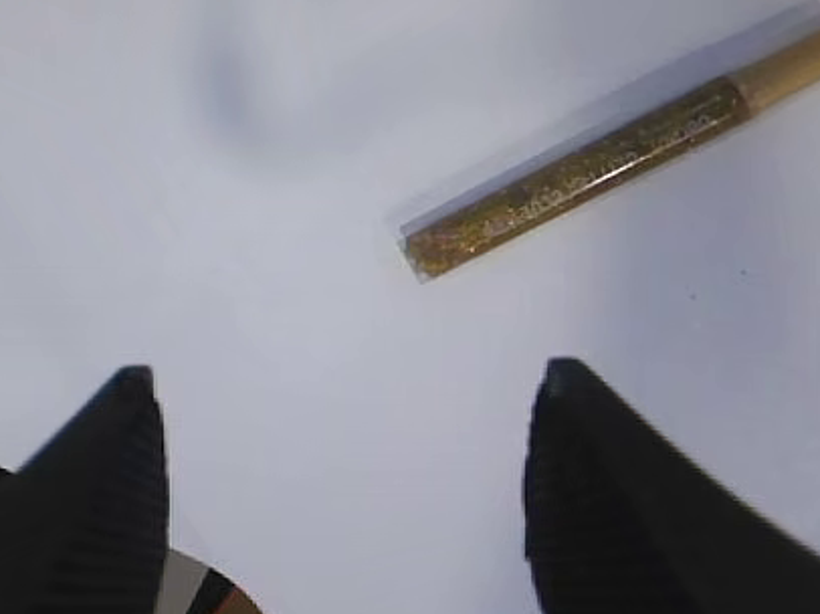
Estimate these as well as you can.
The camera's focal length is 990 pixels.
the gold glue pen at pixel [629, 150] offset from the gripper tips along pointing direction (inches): 5.6
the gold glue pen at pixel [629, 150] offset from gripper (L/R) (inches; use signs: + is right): 3.1
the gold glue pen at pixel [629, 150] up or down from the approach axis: down
